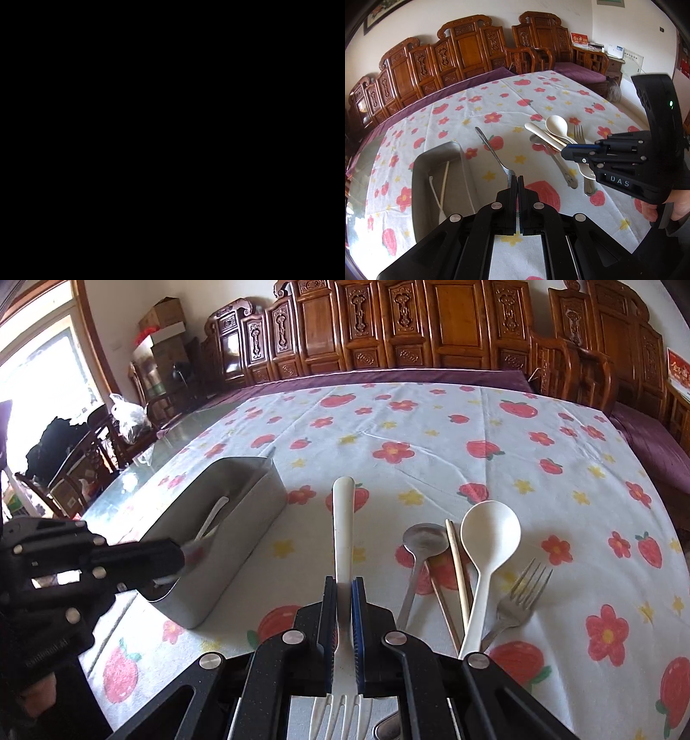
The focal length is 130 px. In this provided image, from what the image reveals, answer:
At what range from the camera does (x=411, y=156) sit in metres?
0.310

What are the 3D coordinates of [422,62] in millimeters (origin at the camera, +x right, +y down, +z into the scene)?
(-868, -771, 793)

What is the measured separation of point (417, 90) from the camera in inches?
35.56

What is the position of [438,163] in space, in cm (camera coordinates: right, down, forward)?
(-18.8, 4.0, 27.4)

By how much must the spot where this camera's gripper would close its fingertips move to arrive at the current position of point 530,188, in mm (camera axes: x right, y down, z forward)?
(24, 41, 104)

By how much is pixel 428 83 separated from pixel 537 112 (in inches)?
44.82

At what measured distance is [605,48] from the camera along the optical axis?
1101mm

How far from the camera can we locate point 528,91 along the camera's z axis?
48.6 cm

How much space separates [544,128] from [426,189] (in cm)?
32.2

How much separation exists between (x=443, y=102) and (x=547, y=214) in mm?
614

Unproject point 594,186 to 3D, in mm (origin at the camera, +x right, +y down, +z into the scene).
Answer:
(152, 78, 219)

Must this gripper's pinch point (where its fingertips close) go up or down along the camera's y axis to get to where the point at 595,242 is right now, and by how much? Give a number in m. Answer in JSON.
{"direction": "down", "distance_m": 0.016}

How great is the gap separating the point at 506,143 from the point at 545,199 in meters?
0.159

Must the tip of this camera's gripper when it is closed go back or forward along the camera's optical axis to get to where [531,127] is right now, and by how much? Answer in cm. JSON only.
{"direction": "forward", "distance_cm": 7.3}

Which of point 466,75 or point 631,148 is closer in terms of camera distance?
point 631,148

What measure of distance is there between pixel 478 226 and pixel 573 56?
1.728m

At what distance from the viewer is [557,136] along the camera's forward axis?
1.003 ft

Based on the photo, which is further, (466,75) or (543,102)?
(466,75)

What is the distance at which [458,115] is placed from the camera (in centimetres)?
42.0

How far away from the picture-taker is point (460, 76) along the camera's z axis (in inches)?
39.98

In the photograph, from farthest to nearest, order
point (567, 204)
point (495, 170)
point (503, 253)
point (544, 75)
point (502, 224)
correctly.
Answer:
1. point (544, 75)
2. point (495, 170)
3. point (567, 204)
4. point (503, 253)
5. point (502, 224)

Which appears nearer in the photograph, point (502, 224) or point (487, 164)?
point (502, 224)

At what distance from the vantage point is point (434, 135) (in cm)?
36.1

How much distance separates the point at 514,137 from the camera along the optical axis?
0.323 metres

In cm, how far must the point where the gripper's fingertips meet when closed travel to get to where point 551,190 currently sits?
12.3

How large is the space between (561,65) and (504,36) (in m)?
0.628

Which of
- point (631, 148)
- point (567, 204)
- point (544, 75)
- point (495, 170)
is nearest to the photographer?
point (631, 148)
